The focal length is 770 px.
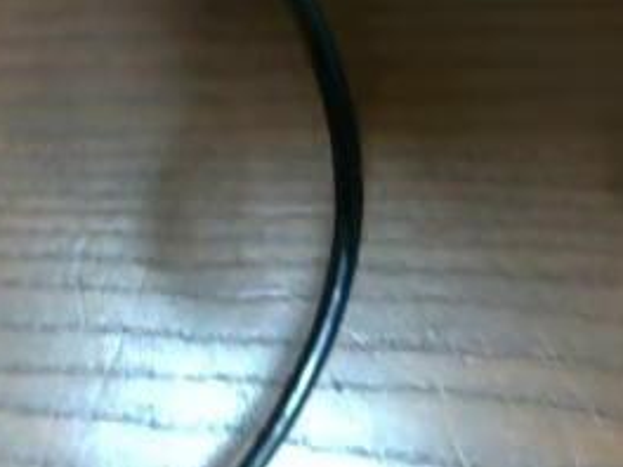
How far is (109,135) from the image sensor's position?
143mm

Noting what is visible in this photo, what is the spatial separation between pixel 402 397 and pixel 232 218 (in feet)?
0.157

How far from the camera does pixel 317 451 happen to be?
151 mm

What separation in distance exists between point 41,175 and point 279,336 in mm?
55

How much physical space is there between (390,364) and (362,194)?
3.3cm

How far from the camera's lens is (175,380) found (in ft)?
0.494

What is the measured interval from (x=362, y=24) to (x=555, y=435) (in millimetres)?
86

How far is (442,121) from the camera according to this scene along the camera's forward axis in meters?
0.138

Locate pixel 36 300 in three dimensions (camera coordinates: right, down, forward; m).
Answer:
(-0.054, 0.013, 0.150)

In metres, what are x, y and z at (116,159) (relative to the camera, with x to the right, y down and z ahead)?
(-0.036, -0.014, 0.144)

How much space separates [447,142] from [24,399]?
0.098 meters

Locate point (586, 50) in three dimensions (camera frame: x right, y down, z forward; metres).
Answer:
(0.048, -0.032, 0.134)

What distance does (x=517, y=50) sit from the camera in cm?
13.5

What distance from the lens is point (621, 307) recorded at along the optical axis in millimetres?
142

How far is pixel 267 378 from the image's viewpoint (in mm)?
149

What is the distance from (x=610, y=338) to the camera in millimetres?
143

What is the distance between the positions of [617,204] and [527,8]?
3.8 cm

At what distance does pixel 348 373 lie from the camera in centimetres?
14.8
